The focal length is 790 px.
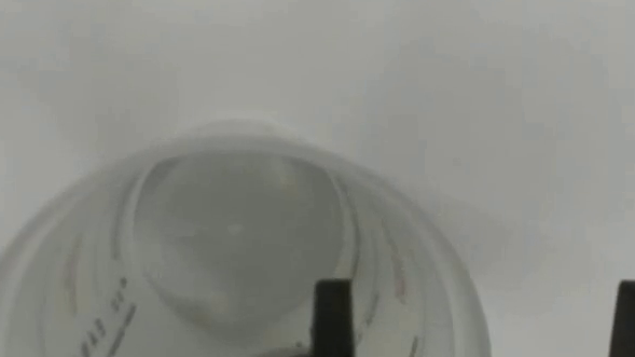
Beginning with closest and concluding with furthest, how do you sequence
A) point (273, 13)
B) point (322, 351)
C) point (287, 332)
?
point (322, 351) < point (273, 13) < point (287, 332)

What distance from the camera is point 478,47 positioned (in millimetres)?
240

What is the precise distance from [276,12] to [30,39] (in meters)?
0.07

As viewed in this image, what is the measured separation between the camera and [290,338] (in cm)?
25.2

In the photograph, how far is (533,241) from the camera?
0.26 m

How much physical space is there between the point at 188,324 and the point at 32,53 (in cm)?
9.2

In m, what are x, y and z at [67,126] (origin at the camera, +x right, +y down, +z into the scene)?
(-0.072, -0.015, 0.231)

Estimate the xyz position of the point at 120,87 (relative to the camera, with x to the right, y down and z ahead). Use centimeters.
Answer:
(-5.6, -2.6, 23.0)

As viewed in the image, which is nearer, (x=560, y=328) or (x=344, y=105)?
(x=344, y=105)

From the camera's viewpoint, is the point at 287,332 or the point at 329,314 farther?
the point at 287,332

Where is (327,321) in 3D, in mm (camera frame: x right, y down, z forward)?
(2, 26, 142)

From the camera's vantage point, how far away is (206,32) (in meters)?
0.23

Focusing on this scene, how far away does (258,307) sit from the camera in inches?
9.82

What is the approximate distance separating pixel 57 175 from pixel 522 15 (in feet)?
0.48

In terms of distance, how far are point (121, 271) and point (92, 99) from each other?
50mm

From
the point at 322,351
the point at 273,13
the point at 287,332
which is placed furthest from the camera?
the point at 287,332

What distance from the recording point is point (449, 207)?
0.25m

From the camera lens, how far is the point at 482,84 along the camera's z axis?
0.24 m

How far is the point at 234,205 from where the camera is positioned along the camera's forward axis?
242 mm

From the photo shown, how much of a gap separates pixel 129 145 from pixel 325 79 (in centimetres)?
6.0

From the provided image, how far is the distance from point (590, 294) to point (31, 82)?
0.19 m

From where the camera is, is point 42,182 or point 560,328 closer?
point 42,182

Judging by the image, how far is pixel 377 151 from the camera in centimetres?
24.3
